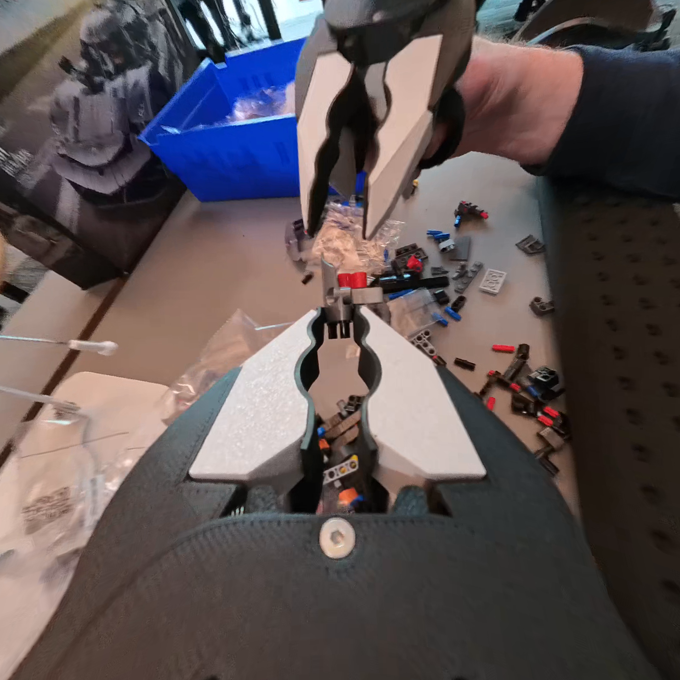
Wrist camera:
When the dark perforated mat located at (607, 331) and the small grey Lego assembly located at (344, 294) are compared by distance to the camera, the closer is the small grey Lego assembly.
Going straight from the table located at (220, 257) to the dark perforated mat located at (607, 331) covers forty centimetres.
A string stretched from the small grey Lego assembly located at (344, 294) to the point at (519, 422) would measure seventeen centimetres.
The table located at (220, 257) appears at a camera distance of thirty-seven centimetres.
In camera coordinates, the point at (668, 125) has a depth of twenty centimetres.
